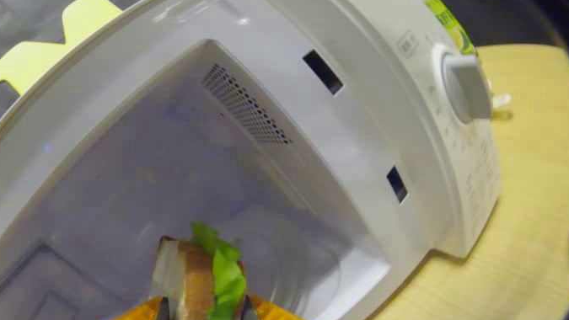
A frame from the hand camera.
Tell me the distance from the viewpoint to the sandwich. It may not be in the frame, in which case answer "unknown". Approx. 9.3 cm
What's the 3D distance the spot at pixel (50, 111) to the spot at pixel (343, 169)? Approx. 12.5 cm
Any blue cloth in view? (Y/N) N
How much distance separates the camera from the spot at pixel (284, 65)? Approx. 10.8 cm
